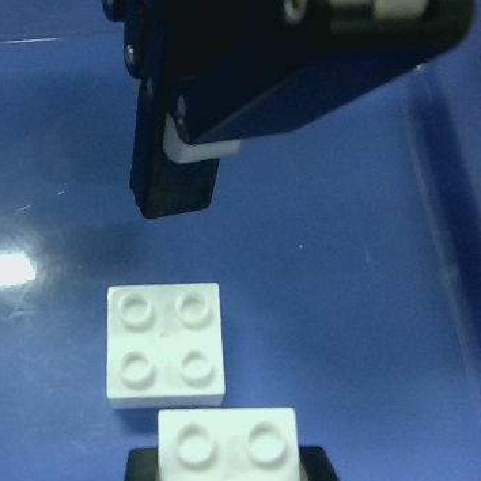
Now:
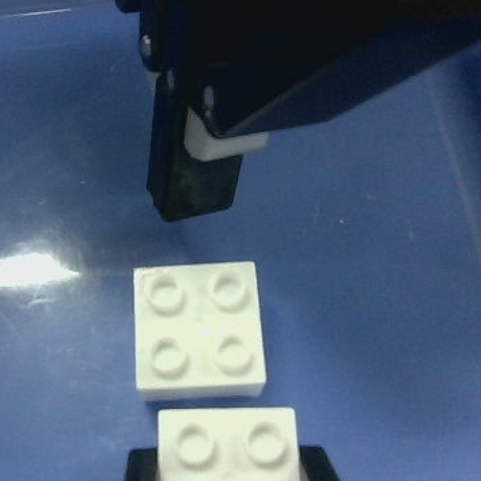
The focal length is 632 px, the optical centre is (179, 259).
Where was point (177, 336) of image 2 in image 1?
[145, 349]
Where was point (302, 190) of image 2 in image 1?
[265, 215]
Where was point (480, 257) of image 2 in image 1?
[425, 281]
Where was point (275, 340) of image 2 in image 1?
[236, 353]
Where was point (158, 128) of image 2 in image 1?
moved
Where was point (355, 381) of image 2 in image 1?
[308, 392]
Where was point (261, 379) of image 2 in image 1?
[220, 390]
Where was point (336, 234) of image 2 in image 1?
[295, 256]
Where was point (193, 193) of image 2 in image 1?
moved
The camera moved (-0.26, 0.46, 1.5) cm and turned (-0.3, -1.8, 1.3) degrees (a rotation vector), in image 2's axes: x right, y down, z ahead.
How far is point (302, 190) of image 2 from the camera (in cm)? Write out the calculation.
Match in image 1: (265, 215)
Lens distortion: small
Corrected for the turn = (265, 215) rotated by (0.3, 1.8, -1.3) degrees = (284, 209)
Disparity in y = 209 - 190 = 19 px
Pixels from centre = 209 - 259 = -50 px
Depth = (focal length · move down - pixels from centre · move ahead) / disparity = (632 · 0.46 - (-50) · 1.5) / 19 = (290.72 - (-75)) / 19 = 365.72 / 19 = 19.2 cm
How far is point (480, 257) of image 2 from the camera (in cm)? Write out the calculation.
Match in image 1: (425, 281)
Lens distortion: small
Corrected for the turn = (425, 281) rotated by (0.3, 1.8, -1.3) degrees = (449, 272)
Disparity in x = 449 - 480 = -31 px
Pixels from centre = 449 - 179 = 270 px
Depth = (focal length · move right - pixels from centre · move ahead) / disparity = (632 · (-0.26) - 270 · 1.5) / (-31) = (-164.32 - 405) / (-31) = -569.32 / (-31) = 18.4 cm
